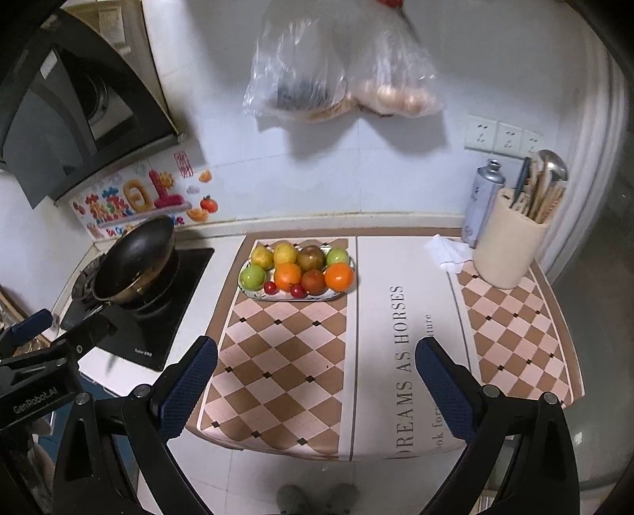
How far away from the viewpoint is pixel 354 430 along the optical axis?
13.33 inches

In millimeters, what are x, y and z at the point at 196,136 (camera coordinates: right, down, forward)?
(-300, -337, 502)

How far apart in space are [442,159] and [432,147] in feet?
0.137

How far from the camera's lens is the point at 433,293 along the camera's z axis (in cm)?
49.8

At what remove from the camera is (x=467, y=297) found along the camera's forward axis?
1.556ft

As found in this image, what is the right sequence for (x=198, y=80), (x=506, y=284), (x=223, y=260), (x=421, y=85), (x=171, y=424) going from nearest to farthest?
(x=171, y=424), (x=421, y=85), (x=198, y=80), (x=506, y=284), (x=223, y=260)

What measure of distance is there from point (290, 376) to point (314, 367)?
49 millimetres

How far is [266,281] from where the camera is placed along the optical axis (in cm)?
57.5

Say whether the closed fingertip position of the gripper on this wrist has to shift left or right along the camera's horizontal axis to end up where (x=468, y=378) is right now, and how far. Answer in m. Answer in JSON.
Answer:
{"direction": "right", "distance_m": 0.057}

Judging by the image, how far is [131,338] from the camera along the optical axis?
502 millimetres

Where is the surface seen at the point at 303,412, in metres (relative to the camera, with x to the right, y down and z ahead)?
(-0.020, 0.247, 0.371)

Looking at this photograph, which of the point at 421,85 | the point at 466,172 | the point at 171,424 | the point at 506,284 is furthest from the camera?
the point at 466,172

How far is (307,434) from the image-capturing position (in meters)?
0.343

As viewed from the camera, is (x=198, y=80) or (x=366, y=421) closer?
(x=366, y=421)

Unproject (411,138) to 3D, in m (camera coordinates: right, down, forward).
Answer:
(0.220, -0.300, 0.471)

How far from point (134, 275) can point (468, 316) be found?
88.2 centimetres

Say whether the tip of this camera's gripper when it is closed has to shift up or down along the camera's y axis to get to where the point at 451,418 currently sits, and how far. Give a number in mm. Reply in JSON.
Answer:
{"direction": "down", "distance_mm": 19}

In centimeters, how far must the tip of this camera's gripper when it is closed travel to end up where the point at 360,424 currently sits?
31.8

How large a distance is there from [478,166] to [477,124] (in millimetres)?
119

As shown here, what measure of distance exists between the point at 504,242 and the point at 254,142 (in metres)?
0.616

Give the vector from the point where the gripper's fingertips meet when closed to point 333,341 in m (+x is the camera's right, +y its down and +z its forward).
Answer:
(0.034, 0.103, 0.330)

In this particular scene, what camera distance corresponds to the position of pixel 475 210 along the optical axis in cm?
50.6

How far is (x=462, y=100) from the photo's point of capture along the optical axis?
1.208ft

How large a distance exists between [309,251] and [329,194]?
180 millimetres

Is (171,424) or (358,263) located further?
(358,263)

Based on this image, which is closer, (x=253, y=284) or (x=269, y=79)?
(x=269, y=79)

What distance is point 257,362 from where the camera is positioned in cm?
44.6
